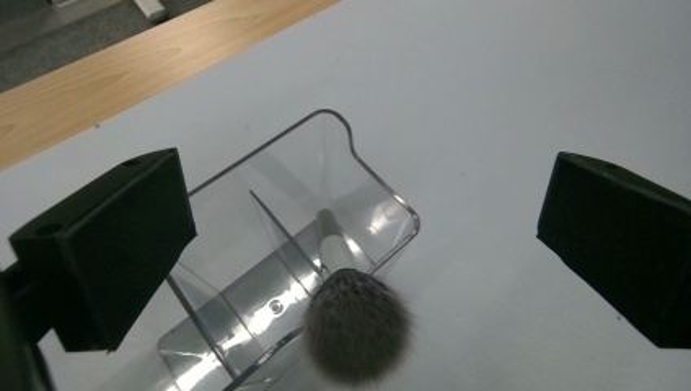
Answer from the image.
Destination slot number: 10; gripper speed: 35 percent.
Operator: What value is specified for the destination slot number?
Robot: The specified destination slot number is 10.
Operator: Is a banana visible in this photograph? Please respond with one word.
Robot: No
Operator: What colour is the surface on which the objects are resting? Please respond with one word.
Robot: White
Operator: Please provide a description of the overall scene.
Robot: A clear plastic organizer with dividers rests on a white surface, and a brush with fluffy grey bristles stands in it. Two black gripper fingers appear on the left and right sides of the view. A strip of light wood and a darker floor are visible in the upper left corner.
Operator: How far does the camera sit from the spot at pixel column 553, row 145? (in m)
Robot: 0.263
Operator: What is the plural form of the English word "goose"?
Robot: The plural form of "goose" is "geese".
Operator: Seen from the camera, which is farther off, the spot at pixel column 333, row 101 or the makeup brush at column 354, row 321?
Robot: spot at pixel column 333, row 101
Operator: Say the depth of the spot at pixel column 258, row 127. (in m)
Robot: 0.263
